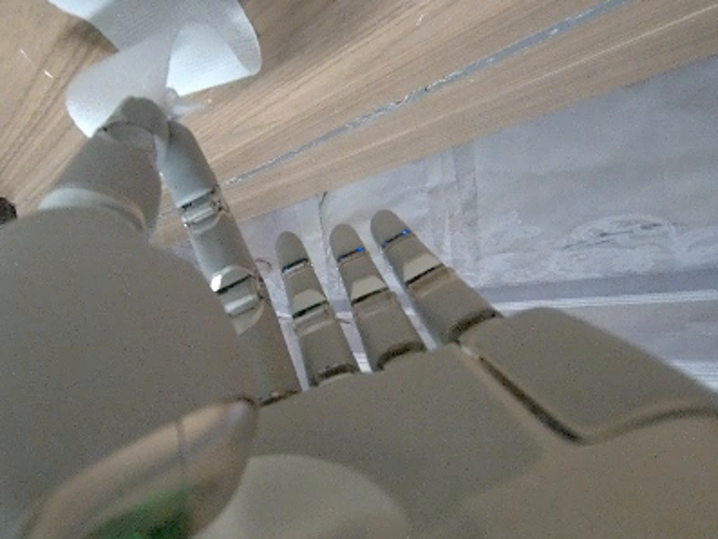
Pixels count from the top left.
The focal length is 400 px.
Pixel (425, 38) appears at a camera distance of 24.4 centimetres.
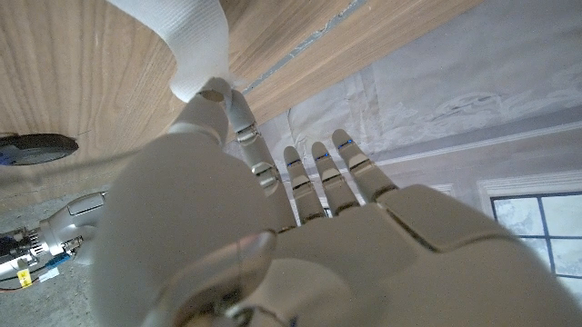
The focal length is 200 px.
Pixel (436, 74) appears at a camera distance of 38.3 centimetres.
